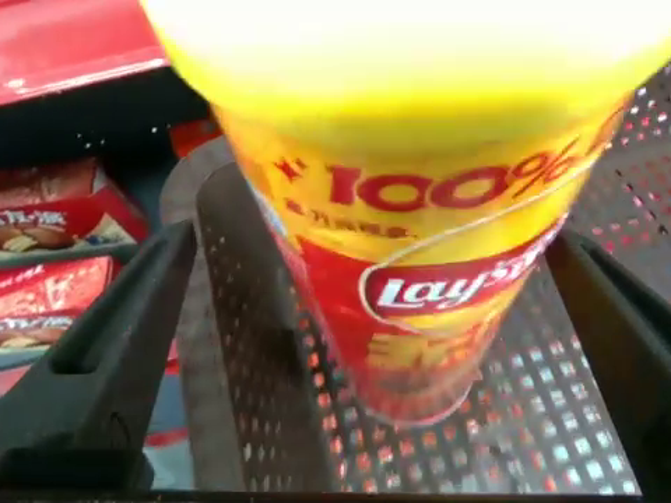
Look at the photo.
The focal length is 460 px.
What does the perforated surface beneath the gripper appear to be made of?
It appears to be made of metal or plastic with many small holes.
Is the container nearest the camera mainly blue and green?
No, it is mainly yellow and red.
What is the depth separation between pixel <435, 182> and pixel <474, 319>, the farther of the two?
Pixel <474, 319> is farther by 4.4 centimetres.
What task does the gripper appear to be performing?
It appears to be picking up or placing a Lay's container over a perforated basket.
